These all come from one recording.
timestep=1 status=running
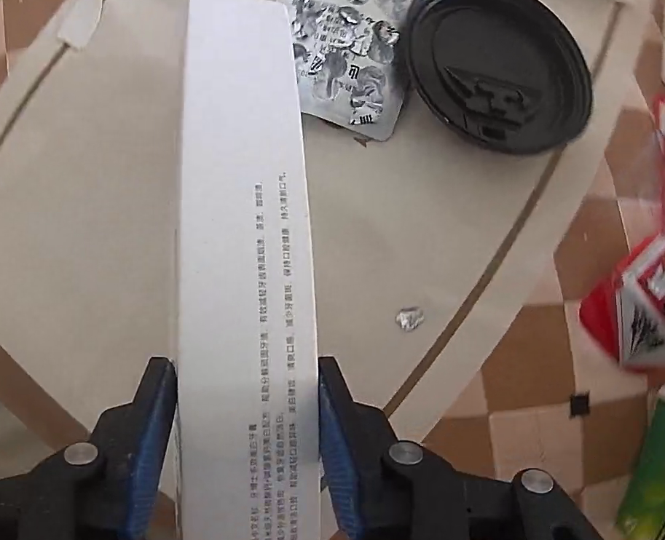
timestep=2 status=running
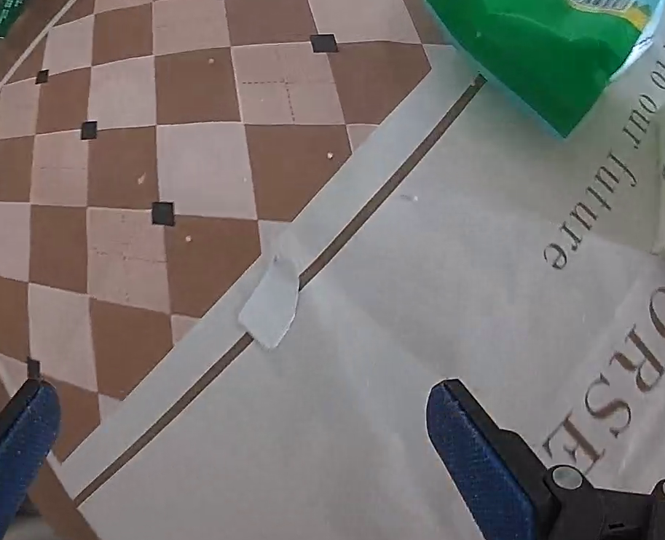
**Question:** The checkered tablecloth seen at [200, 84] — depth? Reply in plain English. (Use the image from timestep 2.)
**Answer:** It's about 217 mm away.

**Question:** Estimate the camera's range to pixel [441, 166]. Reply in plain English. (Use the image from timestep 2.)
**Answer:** Around 189 mm.

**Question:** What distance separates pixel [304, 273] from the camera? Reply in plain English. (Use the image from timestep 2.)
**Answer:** Approximately 191 mm.

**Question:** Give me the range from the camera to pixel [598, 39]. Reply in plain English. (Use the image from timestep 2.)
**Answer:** 135 mm.

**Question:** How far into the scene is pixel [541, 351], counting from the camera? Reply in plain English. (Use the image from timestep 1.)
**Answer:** Somewhere near 186 mm.

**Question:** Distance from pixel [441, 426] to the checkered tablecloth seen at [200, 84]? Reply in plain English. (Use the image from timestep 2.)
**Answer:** Around 202 mm, point to point.

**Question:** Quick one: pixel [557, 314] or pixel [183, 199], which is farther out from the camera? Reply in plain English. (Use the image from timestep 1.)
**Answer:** Pixel [557, 314] is the more distant one.

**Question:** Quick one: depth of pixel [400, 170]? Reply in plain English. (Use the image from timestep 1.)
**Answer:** 181 mm, roughly.

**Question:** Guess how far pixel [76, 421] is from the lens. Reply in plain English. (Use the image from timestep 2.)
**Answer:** I'd say 196 mm.

